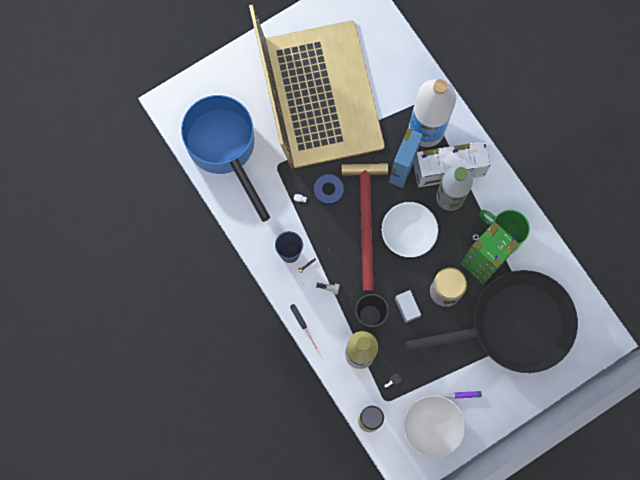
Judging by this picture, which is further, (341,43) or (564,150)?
(564,150)

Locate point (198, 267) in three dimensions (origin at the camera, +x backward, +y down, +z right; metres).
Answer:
(-3.333, 0.082, -0.361)

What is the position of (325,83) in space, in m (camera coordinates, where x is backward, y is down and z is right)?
(-2.741, -0.382, 0.013)

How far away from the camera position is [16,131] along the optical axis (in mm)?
3420

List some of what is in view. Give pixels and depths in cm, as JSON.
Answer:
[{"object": "can", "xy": [448, 287], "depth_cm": 253.7}, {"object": "box", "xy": [405, 158], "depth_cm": 252.7}]

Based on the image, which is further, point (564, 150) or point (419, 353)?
point (564, 150)

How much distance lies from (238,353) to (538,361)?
100.6 cm

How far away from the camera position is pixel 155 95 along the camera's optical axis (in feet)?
9.01

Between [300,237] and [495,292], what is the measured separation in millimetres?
479

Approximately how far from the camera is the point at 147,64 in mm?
3467

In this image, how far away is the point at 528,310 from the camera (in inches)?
103.71

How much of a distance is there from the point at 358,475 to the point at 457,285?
2.958 feet

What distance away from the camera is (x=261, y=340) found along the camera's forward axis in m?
3.29

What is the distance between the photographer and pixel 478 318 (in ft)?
8.54

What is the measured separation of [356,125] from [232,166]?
32.8 cm

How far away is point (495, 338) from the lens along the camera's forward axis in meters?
2.62

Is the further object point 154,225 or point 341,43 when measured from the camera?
point 154,225

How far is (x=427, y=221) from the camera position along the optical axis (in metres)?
2.67
